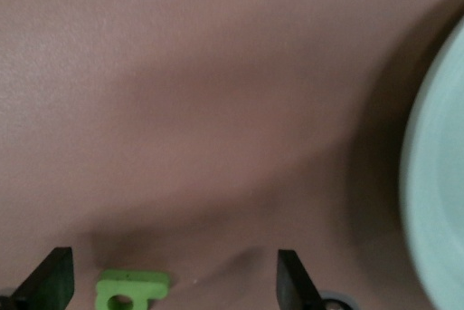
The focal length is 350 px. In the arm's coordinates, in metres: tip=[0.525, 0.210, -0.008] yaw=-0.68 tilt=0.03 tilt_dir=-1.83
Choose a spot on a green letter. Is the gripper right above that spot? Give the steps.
Green letter: pixel (127, 296)
Spot straight below the gripper: (178, 257)
Error right in the picture ≈ -0.024 m
Error up in the picture ≈ -0.018 m
Picture right, in the arm's axes = (cos(yaw), sin(yaw)) = (cos(-0.68), sin(-0.68)) = (0.778, -0.629)
Picture up, in the arm's axes = (-sin(yaw), cos(yaw)) = (0.629, 0.778)
Move = error right * picture right + error up * picture up = -0.024 * (0.778, -0.629) + (-0.018) * (0.629, 0.778) = (-0.030, 0.001) m
New position = tip + move = (0.525, 0.210) + (-0.030, 0.001) = (0.495, 0.211) m
Distance to move = sqrt((-0.030)^2 + 0.001^2) = 0.030 m
Lined up (within 0.02 m)? 0.030 >= 0.02, so no
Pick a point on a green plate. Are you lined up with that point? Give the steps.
Green plate: pixel (452, 210)
Spot straight below the gripper: (178, 257)
Error right in the picture ≈ 0.123 m
Error up in the picture ≈ 0.024 m
Picture right, in the arm's axes = (cos(yaw), sin(yaw)) = (cos(-0.68), sin(-0.68)) = (0.778, -0.629)
Picture up, in the arm's axes = (-sin(yaw), cos(yaw)) = (0.629, 0.778)
Move = error right * picture right + error up * picture up = 0.123 * (0.778, -0.629) + 0.024 * (0.629, 0.778) = (0.111, -0.059) m
New position = tip + move = (0.525, 0.210) + (0.111, -0.059) = (0.636, 0.151) m
Distance to move = sqrt(0.111^2 + (-0.059)^2) = 0.126 m
Lined up (within 0.02 m)? 0.126 >= 0.02, so no
